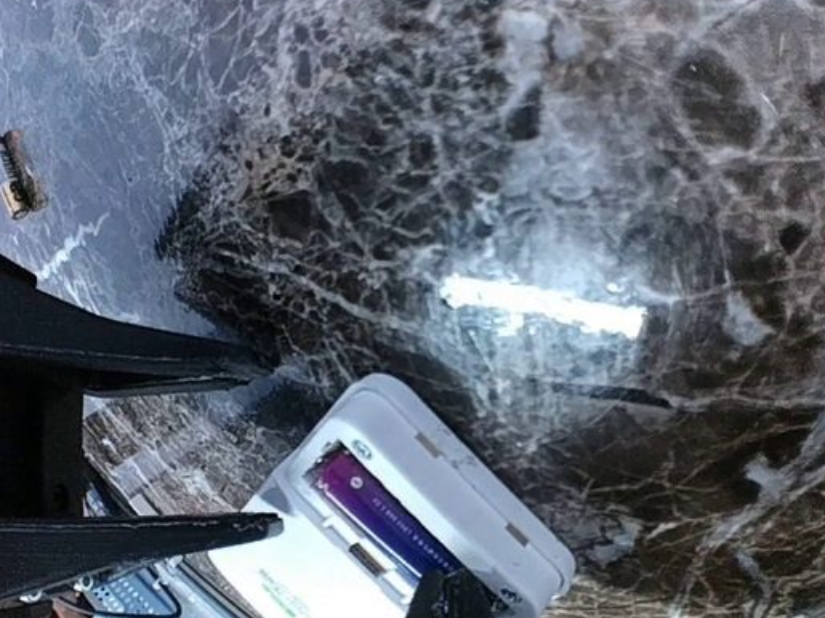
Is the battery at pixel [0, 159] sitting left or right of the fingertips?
Left.
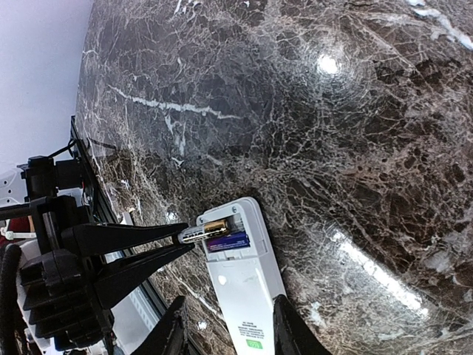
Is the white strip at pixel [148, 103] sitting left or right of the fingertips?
Left.
